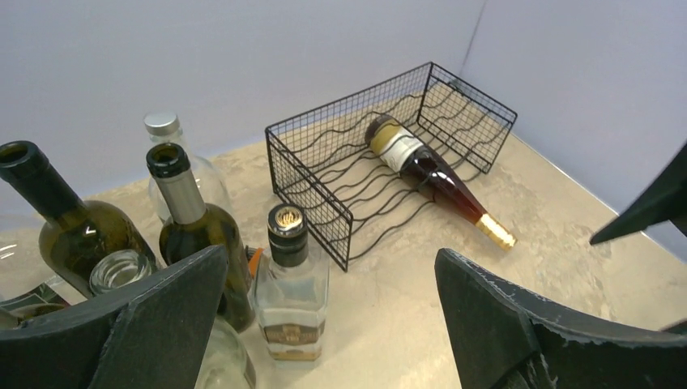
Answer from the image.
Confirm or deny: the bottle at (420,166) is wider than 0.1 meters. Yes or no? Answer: No.
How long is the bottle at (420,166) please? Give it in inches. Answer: Looks like 12.6 inches.
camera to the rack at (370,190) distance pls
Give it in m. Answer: Maybe 0.643 meters.
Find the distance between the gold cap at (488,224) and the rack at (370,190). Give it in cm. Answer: Somewhere around 21.0 centimeters.
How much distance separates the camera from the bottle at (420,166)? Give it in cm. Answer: Somewhere near 60.3 centimeters.
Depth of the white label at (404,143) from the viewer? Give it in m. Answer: Approximately 0.616 meters.
